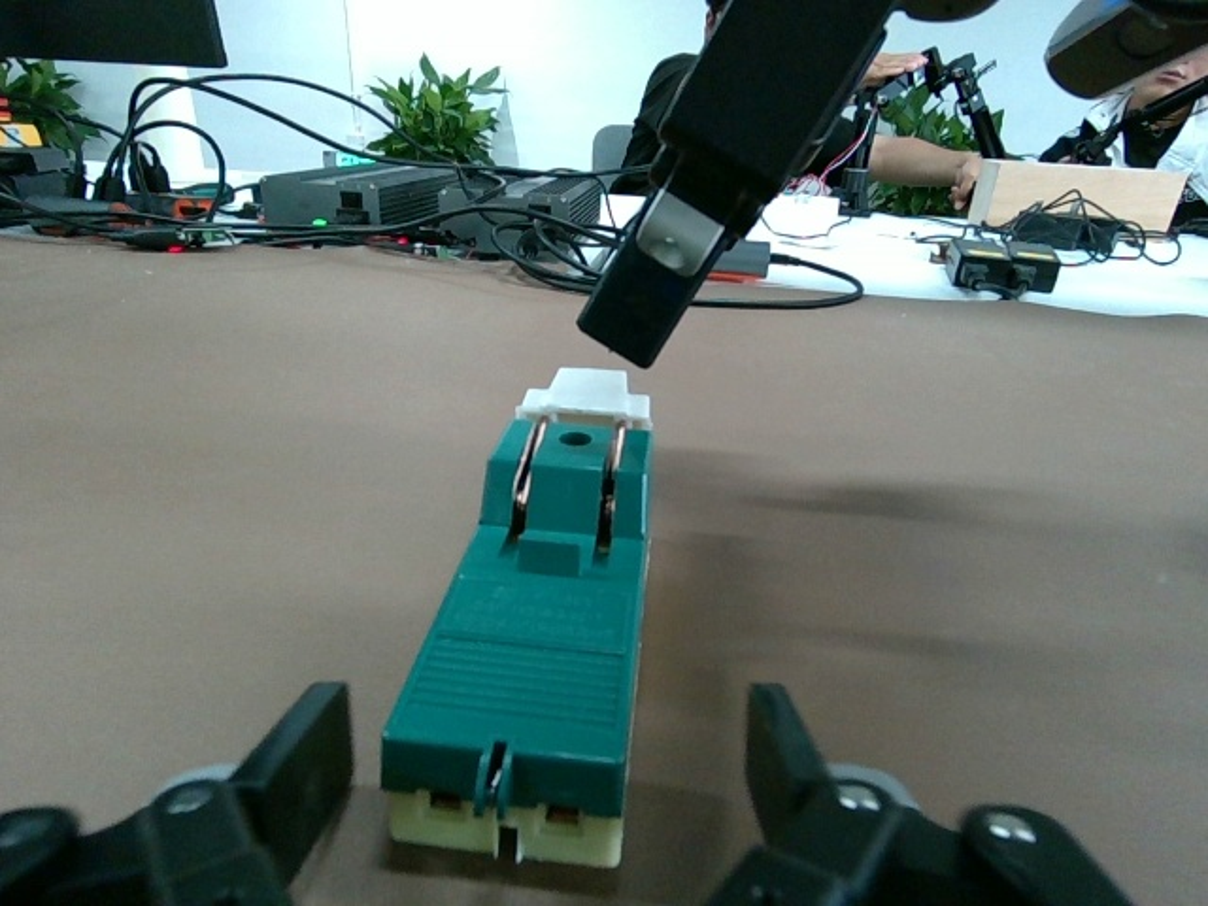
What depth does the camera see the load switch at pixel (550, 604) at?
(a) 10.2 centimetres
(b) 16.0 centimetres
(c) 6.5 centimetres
b
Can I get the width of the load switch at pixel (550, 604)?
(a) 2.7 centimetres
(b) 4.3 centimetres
b
